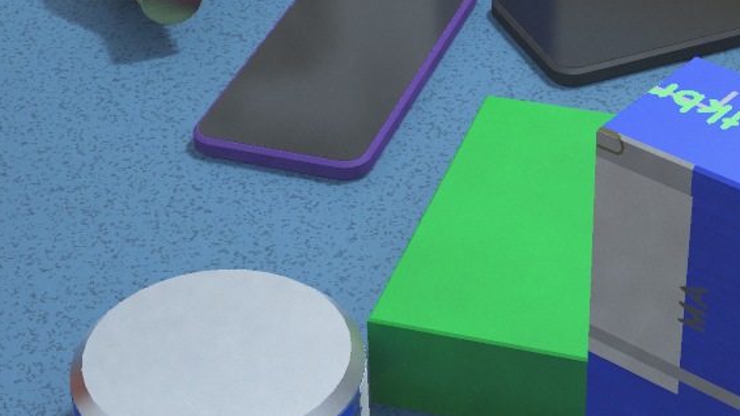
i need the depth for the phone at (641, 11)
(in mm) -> about 744 mm
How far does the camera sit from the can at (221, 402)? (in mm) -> about 525 mm
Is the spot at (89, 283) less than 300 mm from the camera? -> no
